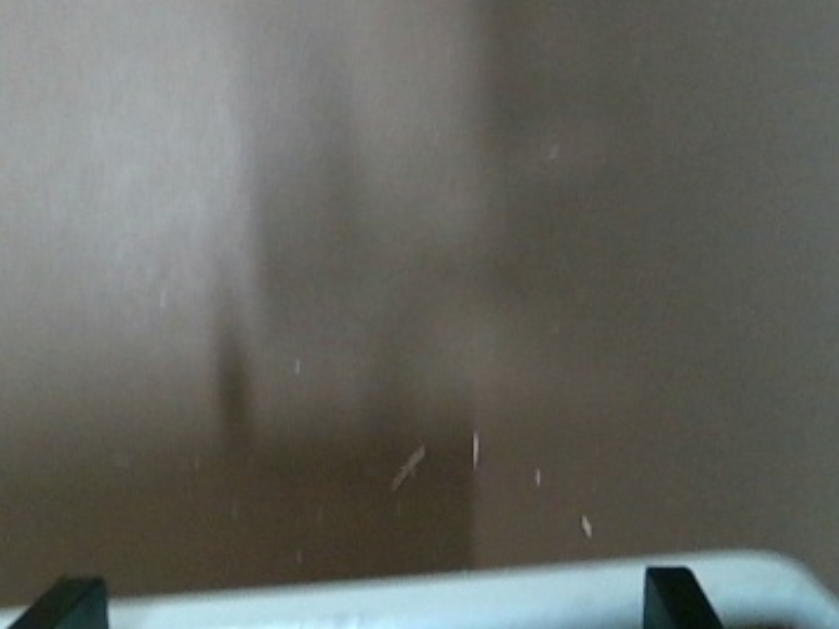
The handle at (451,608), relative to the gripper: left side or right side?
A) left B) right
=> B
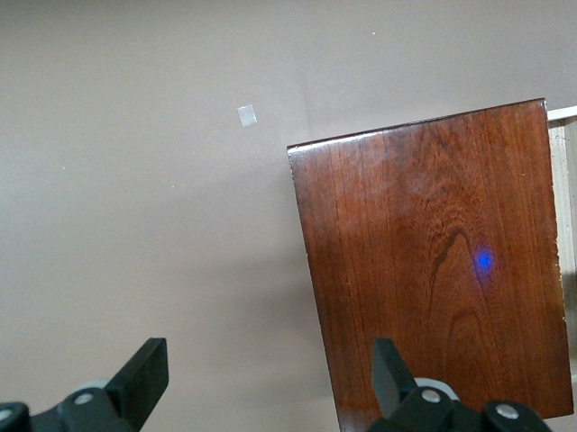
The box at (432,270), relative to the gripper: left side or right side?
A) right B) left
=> A
